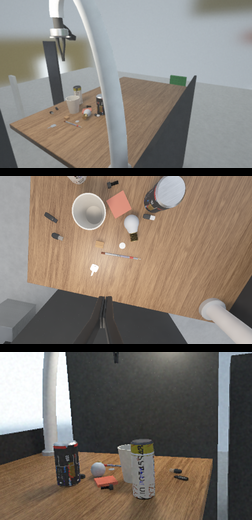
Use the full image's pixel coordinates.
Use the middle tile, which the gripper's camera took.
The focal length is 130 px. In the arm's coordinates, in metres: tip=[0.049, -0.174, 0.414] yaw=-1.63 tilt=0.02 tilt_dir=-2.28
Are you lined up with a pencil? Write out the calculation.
Pencil: pixel (119, 255)
Going straight down, the gripper lands at: (111, 246)
Error right in the image: about 0.029 m
Error up in the image: about -0.032 m
Image right, in the arm's axes = (cos(yaw), sin(yaw)) = (cos(-1.63), sin(-1.63)) = (-0.059, -0.998)
Image up, in the arm's axes = (-sin(yaw), cos(yaw)) = (0.998, -0.059)
Move = error right * image right + error up * image up = 0.029 * (-0.059, -0.998) + (-0.032) * (0.998, -0.059) = (-0.034, -0.027) m
Goal = tip + move = (0.049, -0.174) + (-0.034, -0.027) = (0.015, -0.201) m
Length of the move = sqrt((-0.034)^2 + (-0.027)^2) = 0.043 m
Lined up (within 0.02 m)? 0.043 >= 0.02, so no
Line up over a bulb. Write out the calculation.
Bulb: pixel (132, 226)
Going straight down, the gripper lands at: (111, 246)
Error right in the image: about 0.064 m
Error up in the image: about 0.059 m
Image right, in the arm's axes = (cos(yaw), sin(yaw)) = (cos(-1.63), sin(-1.63)) = (-0.059, -0.998)
Image up, in the arm's axes = (-sin(yaw), cos(yaw)) = (0.998, -0.059)
Move = error right * image right + error up * image up = 0.064 * (-0.059, -0.998) + 0.059 * (0.998, -0.059) = (0.055, -0.067) m
Goal = tip + move = (0.049, -0.174) + (0.055, -0.067) = (0.104, -0.241) m
Length of the move = sqrt(0.055^2 + (-0.067)^2) = 0.087 m
Lined up before the move (within 0.02 m)? 0.087 >= 0.02, so no
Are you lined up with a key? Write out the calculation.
Key: pixel (94, 268)
Going straight down, the gripper lands at: (111, 246)
Error right in the image: about -0.063 m
Error up in the image: about -0.077 m
Image right, in the arm's axes = (cos(yaw), sin(yaw)) = (cos(-1.63), sin(-1.63)) = (-0.059, -0.998)
Image up, in the arm's axes = (-sin(yaw), cos(yaw)) = (0.998, -0.059)
Move = error right * image right + error up * image up = -0.063 * (-0.059, -0.998) + (-0.077) * (0.998, -0.059) = (-0.073, 0.067) m
Goal = tip + move = (0.049, -0.174) + (-0.073, 0.067) = (-0.024, -0.107) m
Length of the move = sqrt((-0.073)^2 + 0.067^2) = 0.099 m
Lined up (within 0.02 m)? 0.099 >= 0.02, so no
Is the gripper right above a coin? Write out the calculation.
Coin: pixel (122, 245)
Going straight down, the gripper lands at: (111, 246)
Error right in the image: about 0.038 m
Error up in the image: about 0.000 m
Image right, in the arm's axes = (cos(yaw), sin(yaw)) = (cos(-1.63), sin(-1.63)) = (-0.059, -0.998)
Image up, in the arm's axes = (-sin(yaw), cos(yaw)) = (0.998, -0.059)
Move = error right * image right + error up * image up = 0.038 * (-0.059, -0.998) + 0.000 * (0.998, -0.059) = (-0.002, -0.038) m
Goal = tip + move = (0.049, -0.174) + (-0.002, -0.038) = (0.047, -0.212) m
Length of the move = sqrt((-0.002)^2 + (-0.038)^2) = 0.038 m
Lined up (within 0.02 m)? 0.038 >= 0.02, so no
